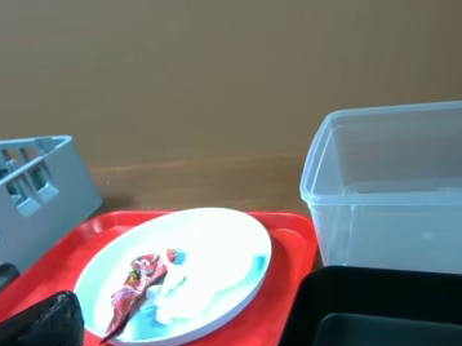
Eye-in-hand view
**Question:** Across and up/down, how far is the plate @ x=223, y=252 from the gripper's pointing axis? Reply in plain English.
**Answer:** Shift 6.1 cm to the left and 18.8 cm down.

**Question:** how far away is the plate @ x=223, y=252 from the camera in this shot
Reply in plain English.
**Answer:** Approximately 42.0 cm.

